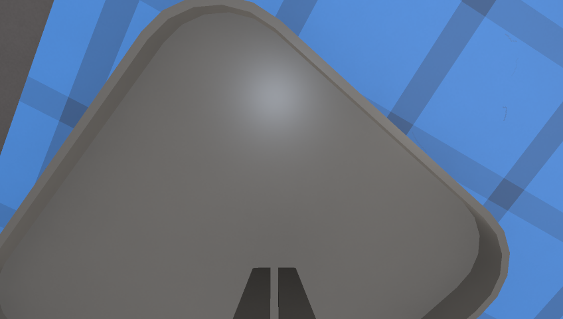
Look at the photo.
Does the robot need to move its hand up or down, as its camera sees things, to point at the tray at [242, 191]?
up
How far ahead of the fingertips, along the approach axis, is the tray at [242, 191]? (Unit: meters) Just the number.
0.011
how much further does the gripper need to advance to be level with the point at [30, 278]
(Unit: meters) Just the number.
0.012
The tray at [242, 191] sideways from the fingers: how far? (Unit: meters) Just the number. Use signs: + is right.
-0.012
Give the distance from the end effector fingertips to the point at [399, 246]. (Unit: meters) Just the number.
0.052
